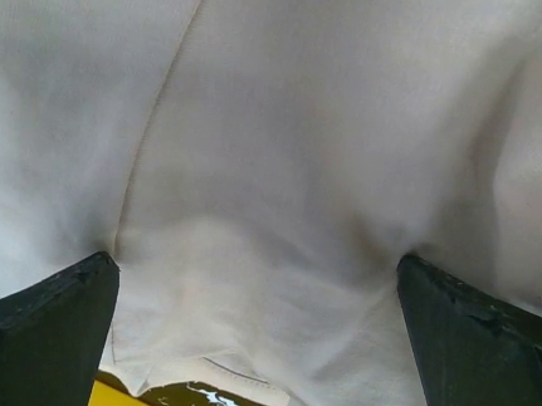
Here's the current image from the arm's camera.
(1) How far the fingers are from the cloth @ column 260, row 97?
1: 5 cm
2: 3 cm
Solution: 1
